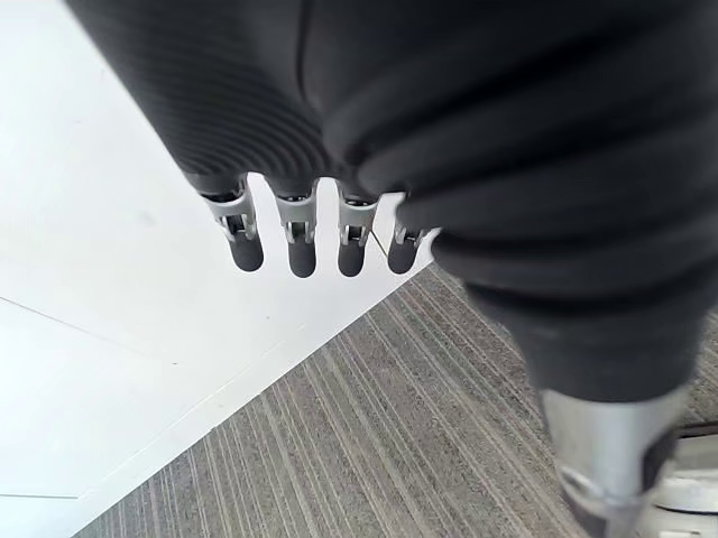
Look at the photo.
Estimate depth: the surface at (636,377). 63 mm
Estimate the distance between the camera and the surface at (58,451). 545 mm
How far does the camera sit from the surface at (74,166)? 336 mm
Along the viewing direction, how far away is the surface at (63,248)? 383 mm
Which is further off, the surface at (171,367) or the surface at (435,511)? The surface at (171,367)
The surface at (431,298) is how far from the camera? 609 mm
